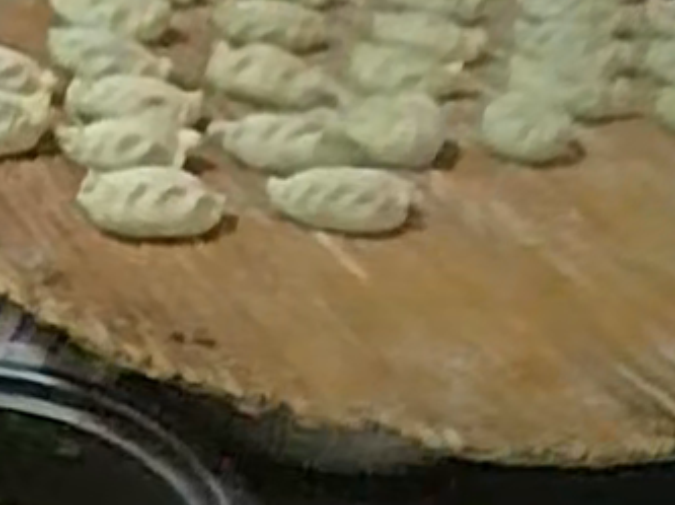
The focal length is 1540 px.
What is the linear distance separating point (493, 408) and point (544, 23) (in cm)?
32.5

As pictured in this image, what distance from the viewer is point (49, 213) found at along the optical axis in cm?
60.8

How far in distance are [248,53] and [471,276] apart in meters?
0.167

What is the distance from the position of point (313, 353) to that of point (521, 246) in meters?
0.117

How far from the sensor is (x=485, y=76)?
2.498ft

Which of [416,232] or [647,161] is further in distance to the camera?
[647,161]

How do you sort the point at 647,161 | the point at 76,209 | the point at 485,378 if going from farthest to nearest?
the point at 647,161
the point at 76,209
the point at 485,378

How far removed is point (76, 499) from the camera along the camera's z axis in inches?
25.02

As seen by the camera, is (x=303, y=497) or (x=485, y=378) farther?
(x=303, y=497)

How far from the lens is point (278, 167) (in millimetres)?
661

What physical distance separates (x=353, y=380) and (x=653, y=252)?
0.149m

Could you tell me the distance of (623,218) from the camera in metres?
0.644

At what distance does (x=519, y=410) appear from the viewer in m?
0.535

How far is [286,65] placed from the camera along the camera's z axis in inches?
26.89

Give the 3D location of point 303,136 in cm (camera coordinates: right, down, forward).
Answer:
(-1.4, -4.7, 64.1)

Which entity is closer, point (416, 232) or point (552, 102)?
point (416, 232)

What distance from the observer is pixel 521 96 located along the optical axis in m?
0.697

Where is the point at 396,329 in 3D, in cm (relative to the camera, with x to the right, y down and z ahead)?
(2.2, 2.9, 57.0)

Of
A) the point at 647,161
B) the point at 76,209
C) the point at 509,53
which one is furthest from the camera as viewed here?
the point at 509,53

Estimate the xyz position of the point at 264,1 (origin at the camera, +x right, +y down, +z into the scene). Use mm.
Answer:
(-35, -121, 754)

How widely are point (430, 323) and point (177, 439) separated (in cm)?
11.2

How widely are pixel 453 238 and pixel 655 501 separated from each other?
151mm

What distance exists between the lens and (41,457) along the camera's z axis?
640mm
